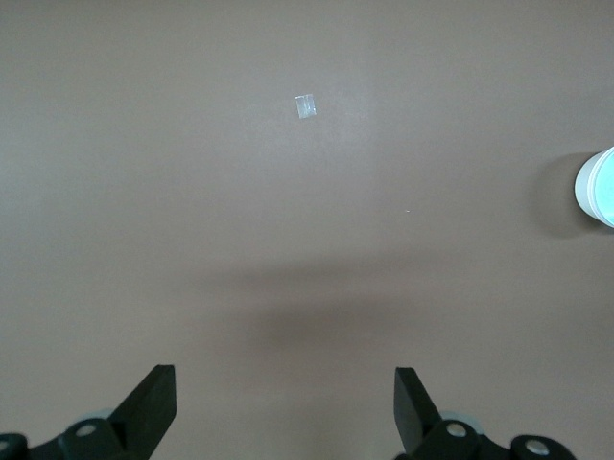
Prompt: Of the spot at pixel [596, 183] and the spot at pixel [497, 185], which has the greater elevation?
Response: spot at pixel [596, 183]

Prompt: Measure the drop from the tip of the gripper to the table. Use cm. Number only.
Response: 38.8

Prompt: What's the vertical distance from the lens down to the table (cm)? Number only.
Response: 54.0

